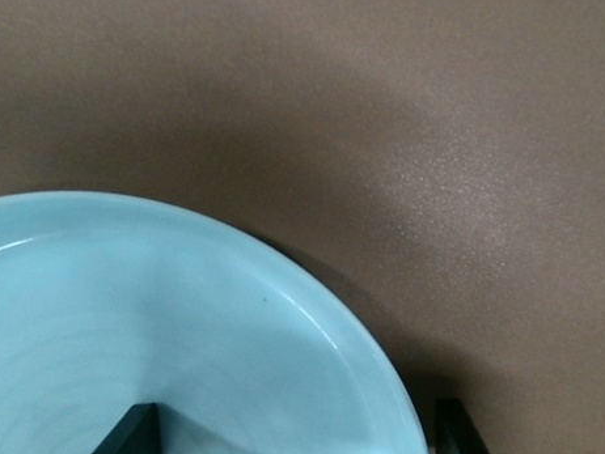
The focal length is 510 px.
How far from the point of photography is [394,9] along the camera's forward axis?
0.445 ft

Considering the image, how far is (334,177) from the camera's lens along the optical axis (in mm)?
142

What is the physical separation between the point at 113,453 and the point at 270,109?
9.6 cm

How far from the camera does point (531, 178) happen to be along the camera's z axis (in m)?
0.140

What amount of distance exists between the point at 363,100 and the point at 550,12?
2.23 inches

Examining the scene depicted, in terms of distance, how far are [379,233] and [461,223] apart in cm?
2.4

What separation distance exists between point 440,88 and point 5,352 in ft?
0.473

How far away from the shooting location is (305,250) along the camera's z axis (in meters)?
0.145

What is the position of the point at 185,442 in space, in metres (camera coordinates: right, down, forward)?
(-0.035, 0.064, 0.152)

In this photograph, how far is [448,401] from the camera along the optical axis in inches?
5.65

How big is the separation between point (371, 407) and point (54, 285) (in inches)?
3.77

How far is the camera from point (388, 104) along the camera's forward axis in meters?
0.139

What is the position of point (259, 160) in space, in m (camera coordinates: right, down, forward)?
(-0.012, -0.019, 0.143)

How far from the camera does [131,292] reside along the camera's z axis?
0.144m

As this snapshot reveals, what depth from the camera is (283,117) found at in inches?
5.54

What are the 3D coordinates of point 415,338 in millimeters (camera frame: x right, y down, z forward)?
(34, 33, 148)

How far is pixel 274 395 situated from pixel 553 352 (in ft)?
0.275

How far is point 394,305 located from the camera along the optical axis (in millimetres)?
147
